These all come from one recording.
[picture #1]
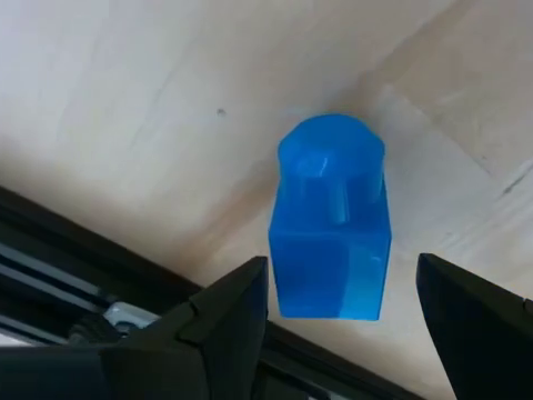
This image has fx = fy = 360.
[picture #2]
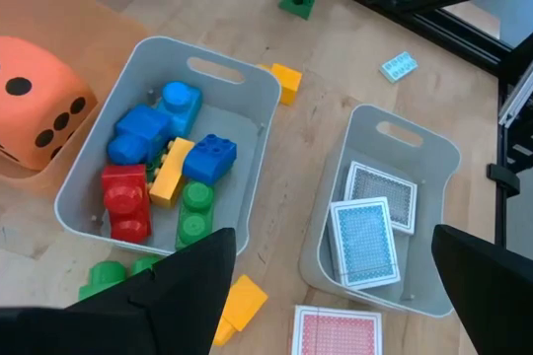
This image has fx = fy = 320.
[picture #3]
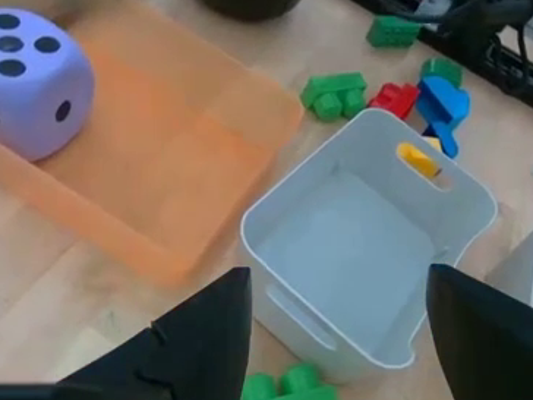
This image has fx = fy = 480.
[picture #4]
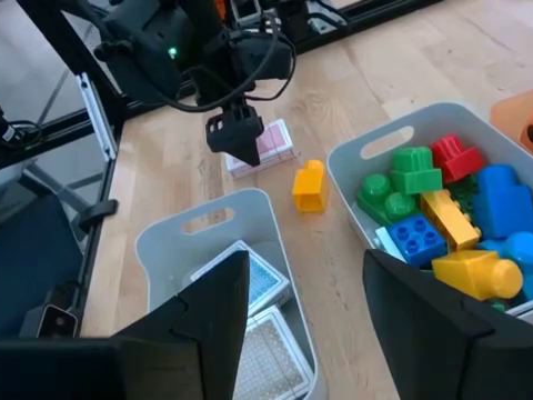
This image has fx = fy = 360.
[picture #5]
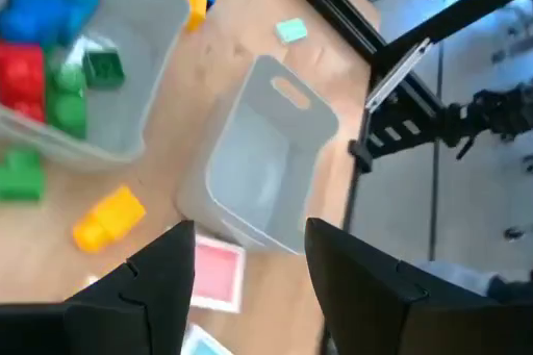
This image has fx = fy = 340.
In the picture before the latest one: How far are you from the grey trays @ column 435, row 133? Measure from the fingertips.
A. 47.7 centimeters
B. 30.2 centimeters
B
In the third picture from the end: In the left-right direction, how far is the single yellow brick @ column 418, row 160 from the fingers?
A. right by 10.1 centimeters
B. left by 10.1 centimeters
A
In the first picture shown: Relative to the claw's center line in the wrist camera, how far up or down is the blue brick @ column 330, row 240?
Up by 1.4 centimeters.
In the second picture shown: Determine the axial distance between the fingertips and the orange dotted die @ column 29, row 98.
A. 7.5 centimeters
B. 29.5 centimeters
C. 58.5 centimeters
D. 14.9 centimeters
D
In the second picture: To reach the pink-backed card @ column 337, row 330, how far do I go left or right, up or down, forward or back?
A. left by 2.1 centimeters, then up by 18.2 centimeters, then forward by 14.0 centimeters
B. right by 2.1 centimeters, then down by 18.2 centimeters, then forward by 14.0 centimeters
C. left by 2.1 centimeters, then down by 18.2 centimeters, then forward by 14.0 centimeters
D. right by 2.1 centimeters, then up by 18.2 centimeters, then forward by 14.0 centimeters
B
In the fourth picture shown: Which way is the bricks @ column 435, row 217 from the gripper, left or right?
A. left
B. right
B
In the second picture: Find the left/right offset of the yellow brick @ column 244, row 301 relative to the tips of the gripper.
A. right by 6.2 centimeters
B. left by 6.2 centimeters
B
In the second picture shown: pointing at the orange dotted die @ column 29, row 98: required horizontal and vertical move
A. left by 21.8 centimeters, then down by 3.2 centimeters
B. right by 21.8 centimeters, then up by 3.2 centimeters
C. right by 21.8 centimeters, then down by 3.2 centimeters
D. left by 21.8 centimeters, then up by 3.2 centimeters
D
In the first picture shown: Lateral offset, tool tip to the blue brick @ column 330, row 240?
Left by 0.4 centimeters.
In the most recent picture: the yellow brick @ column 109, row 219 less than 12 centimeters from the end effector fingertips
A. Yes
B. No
B
